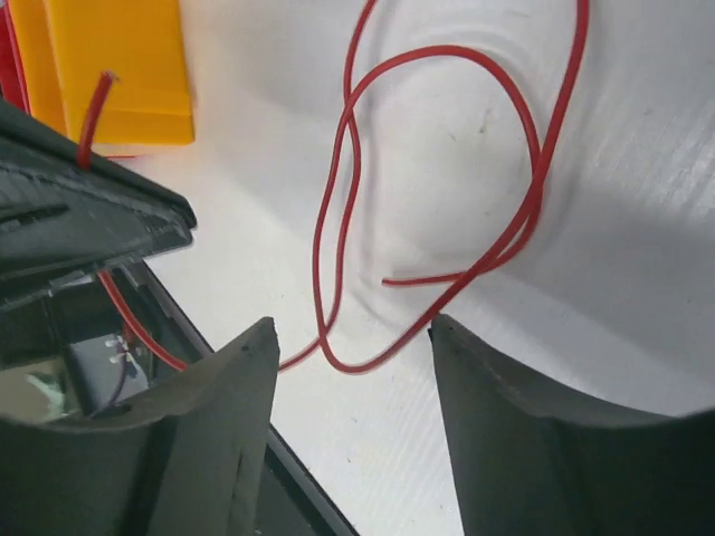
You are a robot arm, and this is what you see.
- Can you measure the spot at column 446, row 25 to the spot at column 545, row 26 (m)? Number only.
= 0.039
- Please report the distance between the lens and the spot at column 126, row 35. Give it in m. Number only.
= 0.273
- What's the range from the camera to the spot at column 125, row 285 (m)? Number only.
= 0.484
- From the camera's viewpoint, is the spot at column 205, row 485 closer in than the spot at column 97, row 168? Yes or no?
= Yes
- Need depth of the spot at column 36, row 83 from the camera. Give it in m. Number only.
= 0.325
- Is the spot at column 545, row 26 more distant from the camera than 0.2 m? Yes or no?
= No
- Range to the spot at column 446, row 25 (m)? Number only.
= 0.164
